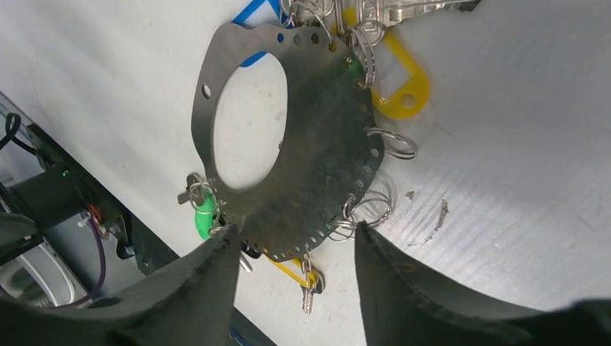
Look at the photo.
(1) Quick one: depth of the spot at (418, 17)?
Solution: Around 13.2cm.
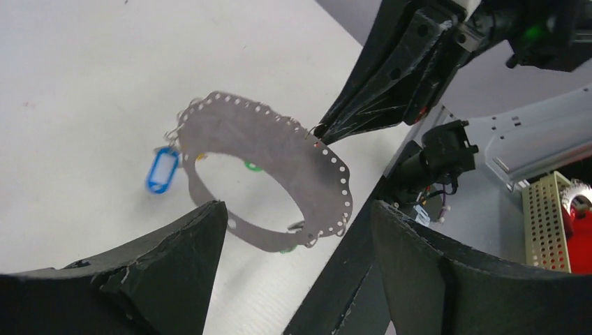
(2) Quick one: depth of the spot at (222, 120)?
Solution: Around 25.4cm.
